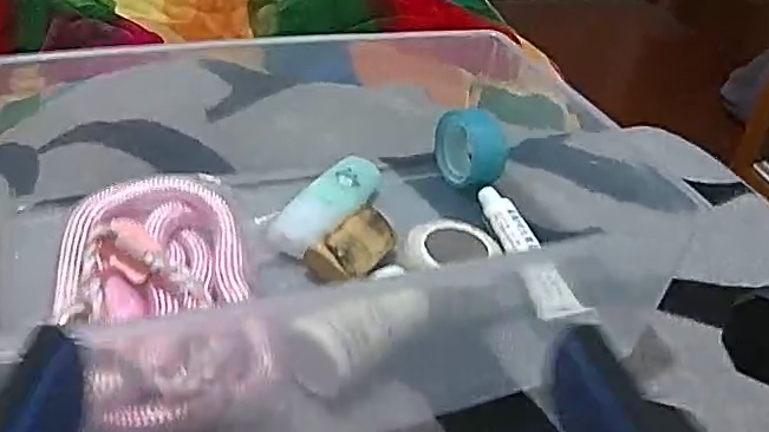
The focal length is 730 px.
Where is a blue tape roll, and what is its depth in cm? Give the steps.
Location: (468, 146)
Opposite edges: (471, 109), (471, 188)
Size in pixels = 188 - 109 = 79 px
Actual size ~ 3.8 cm
Depth = focal length * actual size / size in pixels = 730 * 3.8 / 79 = 35.1 cm
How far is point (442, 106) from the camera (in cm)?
36.5
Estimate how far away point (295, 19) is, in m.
0.793
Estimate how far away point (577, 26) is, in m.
2.173
